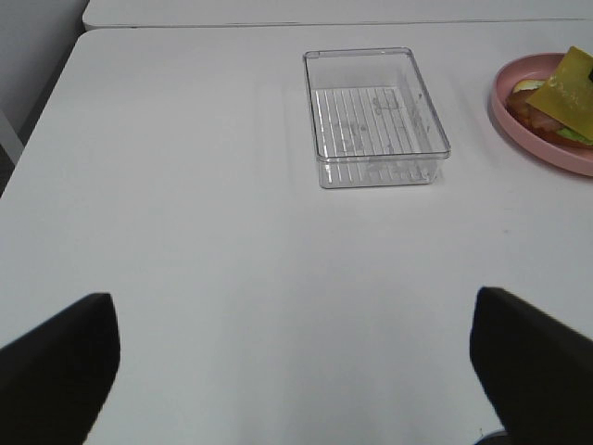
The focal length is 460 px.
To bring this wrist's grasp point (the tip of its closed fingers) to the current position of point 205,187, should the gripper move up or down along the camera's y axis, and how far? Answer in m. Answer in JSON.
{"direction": "up", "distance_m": 0.047}

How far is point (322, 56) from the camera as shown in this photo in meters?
0.56

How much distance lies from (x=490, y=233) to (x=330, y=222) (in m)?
0.15

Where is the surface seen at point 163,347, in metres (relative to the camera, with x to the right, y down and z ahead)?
(-0.105, 0.116, 0.367)

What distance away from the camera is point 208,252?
42.7cm

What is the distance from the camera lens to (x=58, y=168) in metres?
0.50

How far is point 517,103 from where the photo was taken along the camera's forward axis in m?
0.54

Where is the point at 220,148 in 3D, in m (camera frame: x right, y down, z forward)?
(-0.085, -0.060, 0.519)

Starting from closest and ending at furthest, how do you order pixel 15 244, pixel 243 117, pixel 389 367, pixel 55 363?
pixel 55 363 < pixel 389 367 < pixel 15 244 < pixel 243 117

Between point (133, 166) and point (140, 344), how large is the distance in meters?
0.21

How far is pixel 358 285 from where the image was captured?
40.6 centimetres

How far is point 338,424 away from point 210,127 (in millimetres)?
351

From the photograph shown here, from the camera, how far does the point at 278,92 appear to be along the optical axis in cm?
58.9

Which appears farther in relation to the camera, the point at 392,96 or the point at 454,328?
the point at 392,96

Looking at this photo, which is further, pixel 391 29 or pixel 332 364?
pixel 391 29

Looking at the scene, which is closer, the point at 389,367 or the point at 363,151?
the point at 389,367

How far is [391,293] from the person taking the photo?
400 millimetres

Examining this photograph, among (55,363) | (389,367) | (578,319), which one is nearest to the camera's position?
(55,363)

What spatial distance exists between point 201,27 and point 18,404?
68.5cm

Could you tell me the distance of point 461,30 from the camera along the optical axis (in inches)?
27.08

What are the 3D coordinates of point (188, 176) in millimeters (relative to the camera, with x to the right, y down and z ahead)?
(-114, -27, 491)

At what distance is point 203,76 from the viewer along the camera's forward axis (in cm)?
60.9

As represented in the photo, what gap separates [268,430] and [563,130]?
17.11 inches

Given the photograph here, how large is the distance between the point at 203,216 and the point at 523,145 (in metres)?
0.36

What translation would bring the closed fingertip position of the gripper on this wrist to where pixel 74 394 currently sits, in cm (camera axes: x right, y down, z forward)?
(-4.7, 0.9, -2.3)

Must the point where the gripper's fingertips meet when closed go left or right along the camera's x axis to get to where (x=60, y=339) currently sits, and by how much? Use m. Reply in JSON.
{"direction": "left", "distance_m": 0.047}

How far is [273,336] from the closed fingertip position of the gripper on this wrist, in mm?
265
